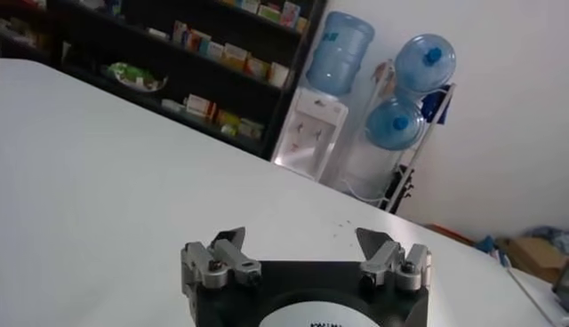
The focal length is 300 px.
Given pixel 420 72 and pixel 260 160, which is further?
pixel 420 72

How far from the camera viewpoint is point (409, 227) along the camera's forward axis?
635 mm

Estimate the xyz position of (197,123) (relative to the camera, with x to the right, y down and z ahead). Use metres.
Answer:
(-0.548, -0.260, 1.788)

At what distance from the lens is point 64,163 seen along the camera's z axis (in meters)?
0.41

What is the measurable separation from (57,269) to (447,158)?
1998 mm

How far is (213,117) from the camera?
6.345ft

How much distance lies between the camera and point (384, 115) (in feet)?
4.90

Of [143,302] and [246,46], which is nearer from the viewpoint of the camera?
[143,302]

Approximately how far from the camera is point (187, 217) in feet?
1.30

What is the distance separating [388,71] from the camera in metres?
1.48

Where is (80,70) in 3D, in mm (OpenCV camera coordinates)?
(-1284, -595, 1805)

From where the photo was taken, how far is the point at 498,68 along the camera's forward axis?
64.54 inches

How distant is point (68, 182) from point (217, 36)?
5.612ft

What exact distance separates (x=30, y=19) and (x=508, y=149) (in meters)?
3.25

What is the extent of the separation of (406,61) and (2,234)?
150.4 cm

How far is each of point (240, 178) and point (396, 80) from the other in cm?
121.9

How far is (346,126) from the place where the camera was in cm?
176.7

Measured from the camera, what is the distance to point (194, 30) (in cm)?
184.0

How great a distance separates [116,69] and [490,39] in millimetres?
2163

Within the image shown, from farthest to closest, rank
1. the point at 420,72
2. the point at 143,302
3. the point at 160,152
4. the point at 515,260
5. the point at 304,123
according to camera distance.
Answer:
the point at 515,260 → the point at 304,123 → the point at 420,72 → the point at 160,152 → the point at 143,302

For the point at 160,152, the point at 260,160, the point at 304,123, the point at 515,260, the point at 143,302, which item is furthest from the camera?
the point at 515,260

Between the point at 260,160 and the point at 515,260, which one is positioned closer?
the point at 260,160

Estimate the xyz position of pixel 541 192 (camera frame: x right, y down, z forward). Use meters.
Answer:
(1.575, 0.159, 1.810)
